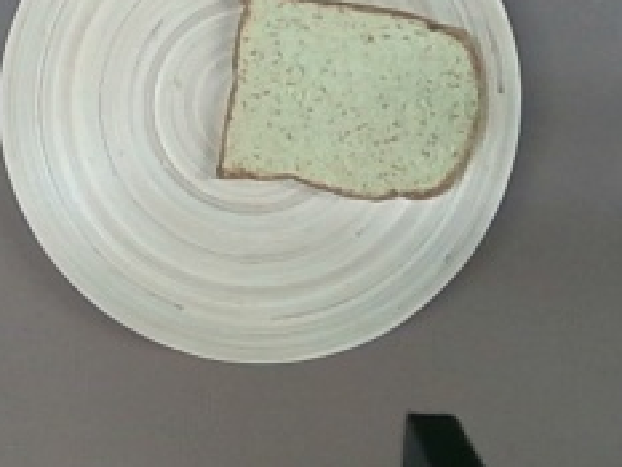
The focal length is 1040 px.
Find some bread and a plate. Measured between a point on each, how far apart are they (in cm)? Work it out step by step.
Bread: at (359, 100), depth ≈ 59.8 cm
Plate: at (228, 270), depth ≈ 62.9 cm
Difference in the image plane ≈ 12.8 cm
Depth difference = 62.9 - 59.8 = 3.1 cm
Straight-line distance = sqrt(difference in the image plane^2 + depth difference^2) = sqrt(12.8^2 + 3.1^2) = 13.2 cm
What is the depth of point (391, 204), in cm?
61.1
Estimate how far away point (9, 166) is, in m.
0.626
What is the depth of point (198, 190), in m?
0.633
